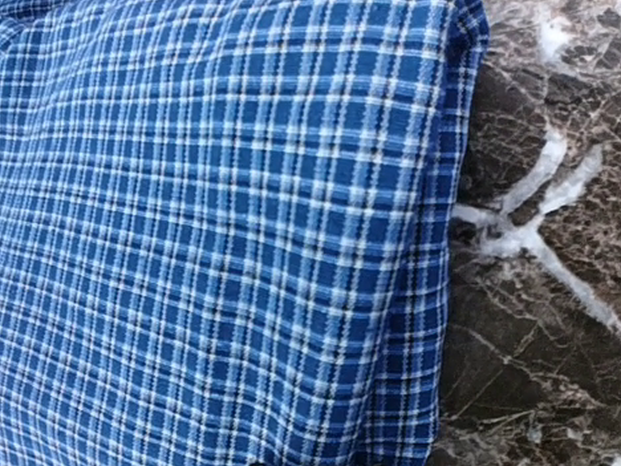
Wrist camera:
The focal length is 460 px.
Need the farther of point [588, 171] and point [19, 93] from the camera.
point [19, 93]
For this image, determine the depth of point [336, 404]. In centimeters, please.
8.0
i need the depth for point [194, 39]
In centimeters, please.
9.7
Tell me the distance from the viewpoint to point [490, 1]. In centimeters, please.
9.5
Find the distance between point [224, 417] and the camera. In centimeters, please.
9.5
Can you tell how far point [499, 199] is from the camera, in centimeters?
9.4
